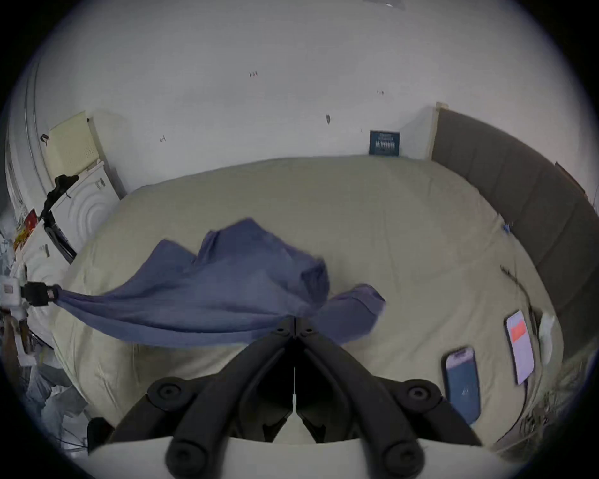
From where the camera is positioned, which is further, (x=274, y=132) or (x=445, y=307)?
(x=274, y=132)

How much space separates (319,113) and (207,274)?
86.1cm

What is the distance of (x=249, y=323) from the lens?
246 millimetres

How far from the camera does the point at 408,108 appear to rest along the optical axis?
0.674 meters

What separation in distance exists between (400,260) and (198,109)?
1115 millimetres

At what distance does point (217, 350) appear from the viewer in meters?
0.237

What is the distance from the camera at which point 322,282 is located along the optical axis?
319 millimetres

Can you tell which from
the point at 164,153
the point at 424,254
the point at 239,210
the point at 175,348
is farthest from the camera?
the point at 164,153

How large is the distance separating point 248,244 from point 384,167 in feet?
2.110

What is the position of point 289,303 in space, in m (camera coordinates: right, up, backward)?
(-0.015, -0.097, -0.265)

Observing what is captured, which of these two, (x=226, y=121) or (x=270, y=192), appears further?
(x=226, y=121)

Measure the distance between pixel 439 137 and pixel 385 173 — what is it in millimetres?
457

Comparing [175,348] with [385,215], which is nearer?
[175,348]

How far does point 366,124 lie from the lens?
775 mm

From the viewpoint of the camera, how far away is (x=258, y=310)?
262mm

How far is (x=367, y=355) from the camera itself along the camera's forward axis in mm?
225

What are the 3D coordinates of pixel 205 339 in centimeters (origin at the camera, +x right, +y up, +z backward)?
(-14.6, -15.6, -22.9)

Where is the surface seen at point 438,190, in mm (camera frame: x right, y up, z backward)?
(496, 175, -506)

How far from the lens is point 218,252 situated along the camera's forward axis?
0.377 meters

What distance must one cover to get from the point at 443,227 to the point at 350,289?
318 millimetres

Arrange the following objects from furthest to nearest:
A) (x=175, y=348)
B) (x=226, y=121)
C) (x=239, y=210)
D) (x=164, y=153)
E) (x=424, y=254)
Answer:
(x=164, y=153) → (x=226, y=121) → (x=239, y=210) → (x=424, y=254) → (x=175, y=348)

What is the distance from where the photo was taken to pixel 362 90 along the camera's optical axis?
650mm

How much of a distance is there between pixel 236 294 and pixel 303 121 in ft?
2.808
